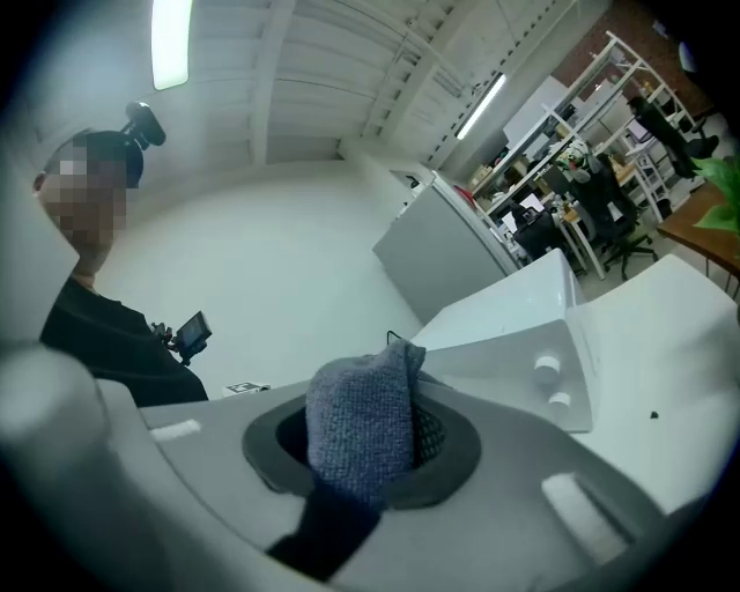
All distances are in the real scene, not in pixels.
Q1. What is the distance between the spot at pixel <461, 237> and the spot at pixel <481, 169>, measured point to point?
A1. 261.9 centimetres

Q2. Estimate how far from the lens the spot at pixel <504, 411> is.
A2. 5.3 centimetres

Q3. What distance is the spot at pixel <481, 169> from the camera at?
A3. 216.1 centimetres

Q4. What depth would a depth sensor at the camera report for the spot at pixel <274, 354>?
A4. 70.8 centimetres

Q5. Let me know the depth of the spot at pixel <459, 167>.
A5. 274.5 centimetres

Q6. what is distance of the spot at pixel <324, 222> to the camera
A6. 116.4 centimetres

Q7. how far is the spot at pixel <504, 411> from the spot at pixel <274, 354> in real life
A7. 85.4 centimetres

